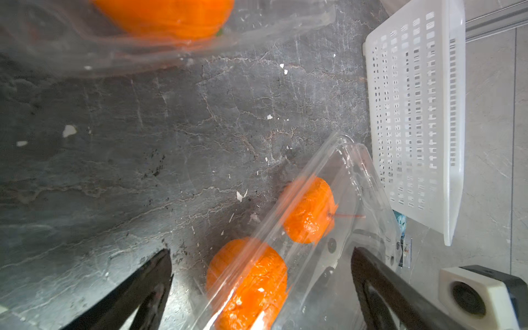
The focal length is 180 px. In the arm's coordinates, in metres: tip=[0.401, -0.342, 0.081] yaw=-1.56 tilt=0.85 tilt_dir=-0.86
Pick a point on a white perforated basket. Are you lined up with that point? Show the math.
White perforated basket: at (415, 47)
Spot straight below the gripper: (210, 230)
Error right in the image ≈ 0.240 m
Error up in the image ≈ 0.189 m
Image right, in the arm's axes = (cos(yaw), sin(yaw)) = (cos(-1.56), sin(-1.56)) = (0.011, -1.000)
Image up, in the arm's axes = (-sin(yaw), cos(yaw)) = (1.000, 0.011)
Move = error right × image right + error up × image up = 0.240 × (0.011, -1.000) + 0.189 × (1.000, 0.011) = (0.192, -0.238) m
Target = tip + move = (0.401, -0.342) + (0.192, -0.238) = (0.593, -0.580) m
Distance to move = √(0.192² + (-0.238)²) = 0.306 m
Lined up (within 0.02 m)? 0.306 ≥ 0.02, so no
